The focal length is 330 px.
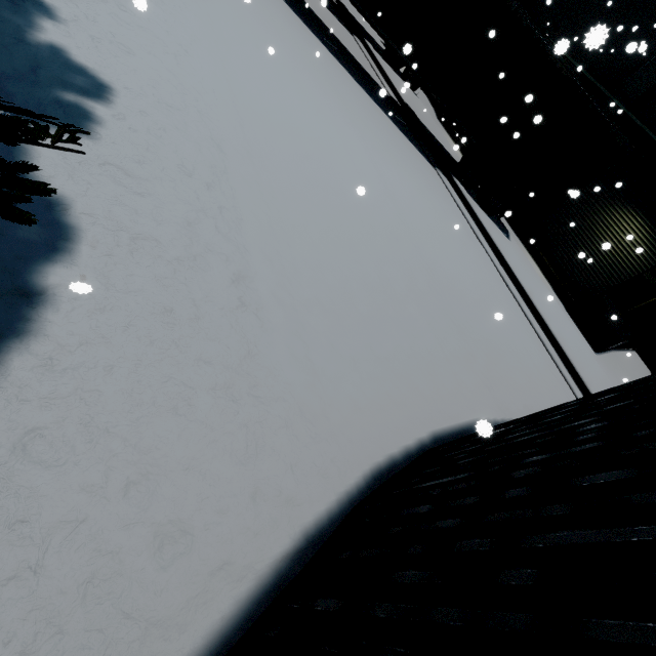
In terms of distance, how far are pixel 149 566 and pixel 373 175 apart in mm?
7831

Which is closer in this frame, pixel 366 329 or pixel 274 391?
pixel 274 391

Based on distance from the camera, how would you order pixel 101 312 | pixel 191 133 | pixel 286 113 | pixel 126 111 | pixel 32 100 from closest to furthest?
1. pixel 101 312
2. pixel 32 100
3. pixel 126 111
4. pixel 191 133
5. pixel 286 113

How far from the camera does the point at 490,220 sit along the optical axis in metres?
11.7

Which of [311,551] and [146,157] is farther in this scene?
[146,157]

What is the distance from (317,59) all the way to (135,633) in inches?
491

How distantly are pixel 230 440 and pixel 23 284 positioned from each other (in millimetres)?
1742

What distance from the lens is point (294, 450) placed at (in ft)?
9.04

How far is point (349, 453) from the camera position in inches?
127

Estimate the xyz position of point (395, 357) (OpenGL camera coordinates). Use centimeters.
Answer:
(92, -40, -449)

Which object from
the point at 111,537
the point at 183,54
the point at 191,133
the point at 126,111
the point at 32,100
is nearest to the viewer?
the point at 111,537

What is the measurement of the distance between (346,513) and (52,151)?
13.1ft

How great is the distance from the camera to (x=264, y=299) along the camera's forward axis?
3582mm

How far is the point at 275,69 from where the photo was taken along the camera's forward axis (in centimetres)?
729

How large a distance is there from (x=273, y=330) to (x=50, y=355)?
1804 millimetres

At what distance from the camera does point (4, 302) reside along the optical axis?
2.07m

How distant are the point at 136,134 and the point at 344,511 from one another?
4.30 meters

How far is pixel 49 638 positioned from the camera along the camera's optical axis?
152 cm

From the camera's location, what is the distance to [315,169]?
5.93m

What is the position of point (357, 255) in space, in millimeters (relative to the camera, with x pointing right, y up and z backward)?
(470, 1163, -5277)

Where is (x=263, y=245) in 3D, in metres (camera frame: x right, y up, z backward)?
(-0.79, 1.02, -4.04)

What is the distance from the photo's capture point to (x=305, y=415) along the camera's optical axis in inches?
123
